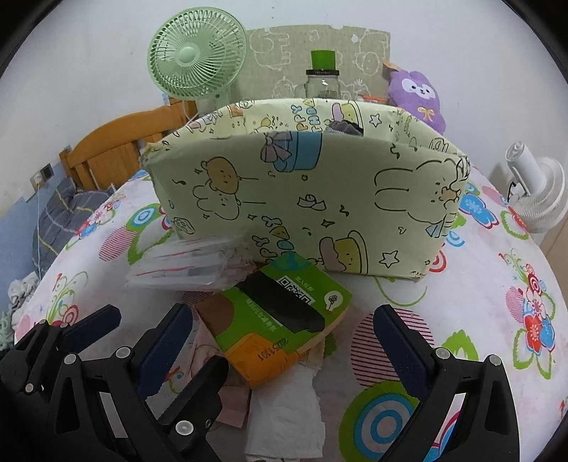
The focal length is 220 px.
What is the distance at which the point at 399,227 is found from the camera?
0.366 ft

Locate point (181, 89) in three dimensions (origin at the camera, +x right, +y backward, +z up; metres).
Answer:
(-0.203, -0.323, 0.310)

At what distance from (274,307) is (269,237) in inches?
1.93

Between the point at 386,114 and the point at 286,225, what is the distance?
0.174 meters

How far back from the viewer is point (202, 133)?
0.166m

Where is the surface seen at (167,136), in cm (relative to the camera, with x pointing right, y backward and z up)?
(-8.4, -13.1, 7.8)

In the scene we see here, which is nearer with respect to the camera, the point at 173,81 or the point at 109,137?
the point at 173,81

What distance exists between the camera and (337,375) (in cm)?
10.4

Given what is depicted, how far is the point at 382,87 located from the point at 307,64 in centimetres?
20.9

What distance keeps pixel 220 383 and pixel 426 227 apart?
0.456 ft

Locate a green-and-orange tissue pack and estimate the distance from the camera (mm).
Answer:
(280,316), 102 mm

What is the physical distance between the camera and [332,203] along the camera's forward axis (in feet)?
0.366

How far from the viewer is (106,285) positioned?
0.161 m

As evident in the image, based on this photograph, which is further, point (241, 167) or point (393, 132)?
point (393, 132)

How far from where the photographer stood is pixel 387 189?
0.320ft

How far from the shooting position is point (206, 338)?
0.116 meters

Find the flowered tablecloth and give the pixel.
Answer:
(497, 269)

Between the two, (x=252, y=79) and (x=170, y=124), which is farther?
(x=170, y=124)

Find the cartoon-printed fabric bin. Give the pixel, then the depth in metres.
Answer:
(305, 206), 0.117 metres

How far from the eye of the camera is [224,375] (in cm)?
9.5
